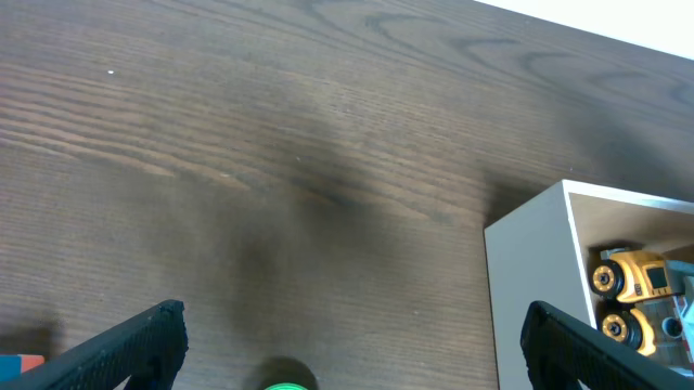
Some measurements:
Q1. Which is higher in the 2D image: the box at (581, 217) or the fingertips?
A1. the box at (581, 217)

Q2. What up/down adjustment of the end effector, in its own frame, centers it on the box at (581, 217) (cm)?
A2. down 6.3

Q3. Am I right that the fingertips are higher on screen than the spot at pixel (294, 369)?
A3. yes

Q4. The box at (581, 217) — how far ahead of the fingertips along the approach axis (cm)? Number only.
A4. 16.8

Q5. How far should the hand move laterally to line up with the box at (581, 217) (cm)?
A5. right 18.1

